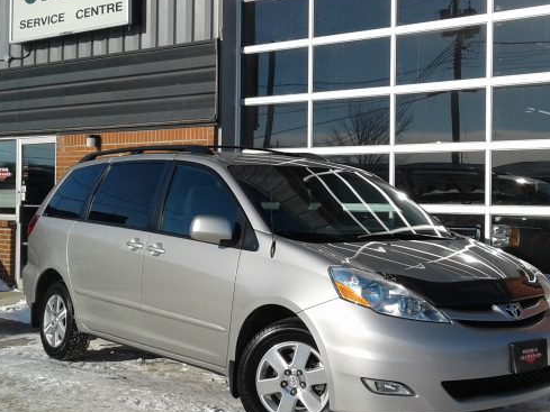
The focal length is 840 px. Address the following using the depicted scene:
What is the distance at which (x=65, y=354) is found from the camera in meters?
7.16

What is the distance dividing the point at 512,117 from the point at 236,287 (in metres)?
3.92

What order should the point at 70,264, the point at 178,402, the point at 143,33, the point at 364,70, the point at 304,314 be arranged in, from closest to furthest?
the point at 304,314 → the point at 178,402 → the point at 70,264 → the point at 364,70 → the point at 143,33

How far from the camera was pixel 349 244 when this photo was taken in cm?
525

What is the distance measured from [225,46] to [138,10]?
159 cm

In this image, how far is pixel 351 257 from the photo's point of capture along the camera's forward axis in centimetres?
492

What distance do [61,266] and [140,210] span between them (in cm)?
114

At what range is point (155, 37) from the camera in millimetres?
10952

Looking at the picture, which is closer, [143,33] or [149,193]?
[149,193]

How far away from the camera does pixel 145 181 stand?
21.2 ft

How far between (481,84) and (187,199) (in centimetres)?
362

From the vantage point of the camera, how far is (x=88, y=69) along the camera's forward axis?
38.5 ft

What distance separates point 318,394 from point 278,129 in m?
5.73

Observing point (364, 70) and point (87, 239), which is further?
point (364, 70)

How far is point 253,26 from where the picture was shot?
10.5m

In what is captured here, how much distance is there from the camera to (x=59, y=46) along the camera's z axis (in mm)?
12172

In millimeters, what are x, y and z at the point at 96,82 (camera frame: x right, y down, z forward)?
(-2429, -1688, 11632)

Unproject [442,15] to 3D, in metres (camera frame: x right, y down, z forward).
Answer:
(1.74, -1.98, 8.59)

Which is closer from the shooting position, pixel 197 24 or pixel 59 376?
pixel 59 376

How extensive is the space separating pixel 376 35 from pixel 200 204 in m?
4.04

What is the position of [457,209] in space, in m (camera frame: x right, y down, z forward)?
(1.83, 0.04, 8.39)

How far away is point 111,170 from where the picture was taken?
6.93 metres

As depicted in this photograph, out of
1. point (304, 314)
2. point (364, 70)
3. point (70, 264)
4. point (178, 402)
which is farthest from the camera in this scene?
point (364, 70)
